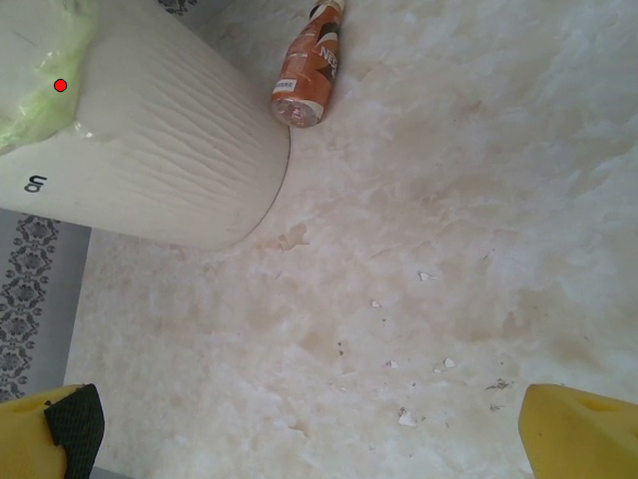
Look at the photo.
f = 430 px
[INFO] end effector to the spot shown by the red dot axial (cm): 25.1
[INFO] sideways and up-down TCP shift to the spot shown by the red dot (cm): 17.5 to the left; 4.3 up
